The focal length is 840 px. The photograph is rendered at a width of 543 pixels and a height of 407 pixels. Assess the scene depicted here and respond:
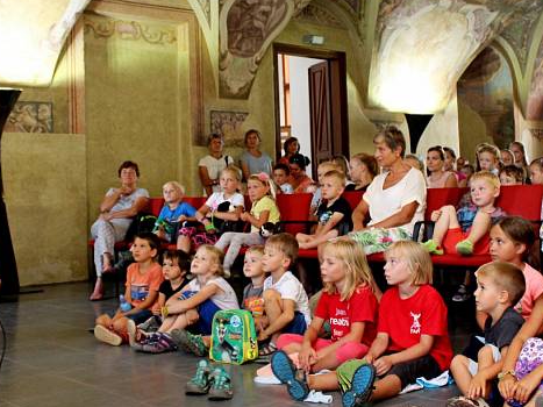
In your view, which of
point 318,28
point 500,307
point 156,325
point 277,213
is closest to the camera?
point 500,307

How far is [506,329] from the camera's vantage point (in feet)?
14.1

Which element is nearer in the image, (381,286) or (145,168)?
(381,286)

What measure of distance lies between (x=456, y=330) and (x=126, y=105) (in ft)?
24.8

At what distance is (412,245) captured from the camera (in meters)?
4.81

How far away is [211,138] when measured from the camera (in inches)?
507

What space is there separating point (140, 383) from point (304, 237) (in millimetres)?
2648

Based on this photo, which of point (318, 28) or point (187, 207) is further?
point (318, 28)

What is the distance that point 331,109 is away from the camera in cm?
1571

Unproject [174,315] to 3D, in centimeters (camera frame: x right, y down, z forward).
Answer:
(-73, 84, 632)

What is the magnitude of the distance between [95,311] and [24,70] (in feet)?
14.1

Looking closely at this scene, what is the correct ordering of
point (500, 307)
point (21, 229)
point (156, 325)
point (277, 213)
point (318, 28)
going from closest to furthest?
point (500, 307)
point (156, 325)
point (277, 213)
point (21, 229)
point (318, 28)

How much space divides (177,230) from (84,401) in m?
4.55

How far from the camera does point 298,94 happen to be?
2067cm

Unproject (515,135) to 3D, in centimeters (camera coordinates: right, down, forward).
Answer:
(547, -153, 1875)

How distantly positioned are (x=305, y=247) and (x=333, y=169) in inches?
31.4

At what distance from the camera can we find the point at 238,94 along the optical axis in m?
13.6

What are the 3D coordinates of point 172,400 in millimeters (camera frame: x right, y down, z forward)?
(-546, 1085, 4664)

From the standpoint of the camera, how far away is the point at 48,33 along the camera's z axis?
1133cm

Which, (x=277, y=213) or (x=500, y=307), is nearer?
(x=500, y=307)

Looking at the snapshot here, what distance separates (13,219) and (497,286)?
843 centimetres

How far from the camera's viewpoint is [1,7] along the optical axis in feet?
35.5

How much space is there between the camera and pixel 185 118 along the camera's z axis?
13.2m
